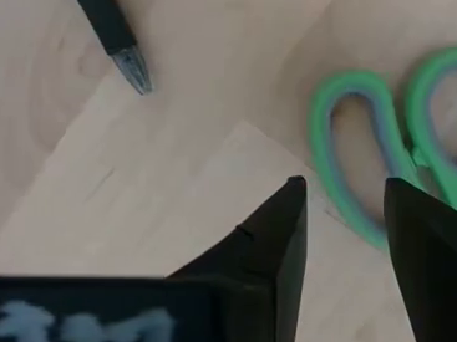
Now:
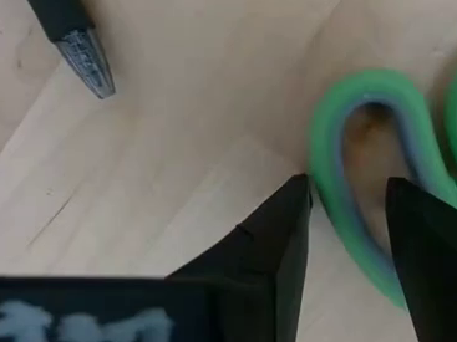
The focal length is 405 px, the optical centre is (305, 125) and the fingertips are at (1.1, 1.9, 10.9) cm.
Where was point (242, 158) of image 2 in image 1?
[246, 141]
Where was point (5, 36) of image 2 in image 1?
[71, 50]
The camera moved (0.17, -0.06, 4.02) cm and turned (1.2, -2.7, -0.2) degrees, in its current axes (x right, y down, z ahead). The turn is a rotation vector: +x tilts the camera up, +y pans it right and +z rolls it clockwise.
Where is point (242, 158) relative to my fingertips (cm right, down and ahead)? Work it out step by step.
Match in image 1: (246, 141)
Lens distortion: small
Corrected for the turn = (246, 141) rotated by (-1.2, 2.7, 0.2) degrees = (265, 149)
Parallax in x = 265 - 242 = 23 px
Pixels from centre = 265 - 305 = -40 px
Depth = (focal length * move right - pixels from centre * move ahead) / parallax = (405 * 0.17 - (-40) * 4.02) / 23 = (68.85 - (-160.8)) / 23 = 229.65 / 23 = 10.0 cm
Right of the camera = (x - centre x) * depth / focal length = (242 - 305) * 10.0 / 405 = -1.6 cm
Down from the camera = (y - centre y) * depth / focal length = (158 - 125) * 10.0 / 405 = 0.8 cm
From the fingertips = (right, down, depth) - fingertips = (-1.6, 0.8, 10.0) - (1.1, 1.9, 10.9) = (-2.7, -1.1, -0.9) cm
Between the fingers? maybe
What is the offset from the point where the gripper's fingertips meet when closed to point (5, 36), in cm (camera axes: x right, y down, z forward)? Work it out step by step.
Match in image 1: (71, 50)
Lens distortion: small
Corrected for the turn = (71, 50) rotated by (-1.2, 2.7, 0.2) degrees = (97, 60)
Parallax in x = 97 - 5 = 92 px
Pixels from centre = 97 - 305 = -208 px
Depth = (focal length * move right - pixels from centre * move ahead) / parallax = (405 * 0.17 - (-208) * 4.02) / 92 = (68.85 - (-836.16)) / 92 = 905.01 / 92 = 9.8 cm
Right of the camera = (x - centre x) * depth / focal length = (5 - 305) * 9.8 / 405 = -7.3 cm
Down from the camera = (y - centre y) * depth / focal length = (36 - 125) * 9.8 / 405 = -2.2 cm
From the fingertips = (right, down, depth) - fingertips = (-7.3, -2.2, 9.8) - (1.1, 1.9, 10.9) = (-8.4, -4.1, -1.1) cm
Between the fingers? no
